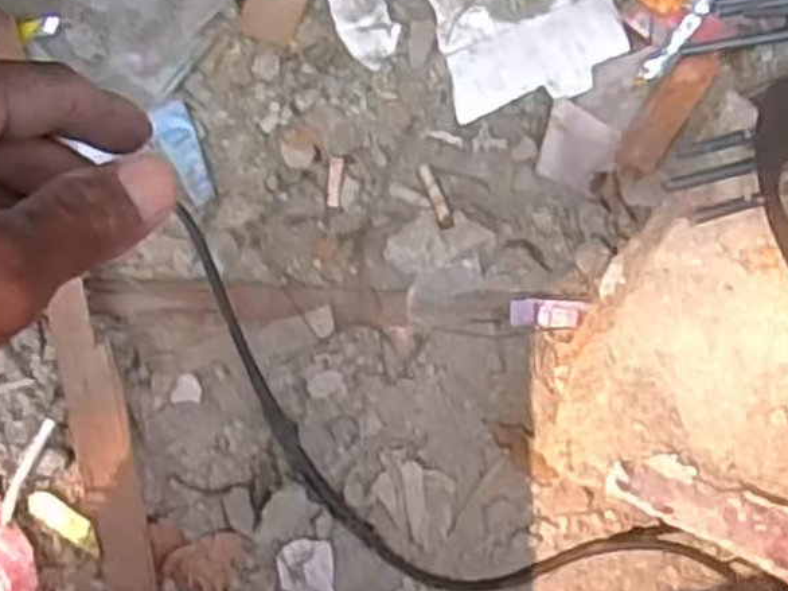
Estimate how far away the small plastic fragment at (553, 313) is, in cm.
59.2
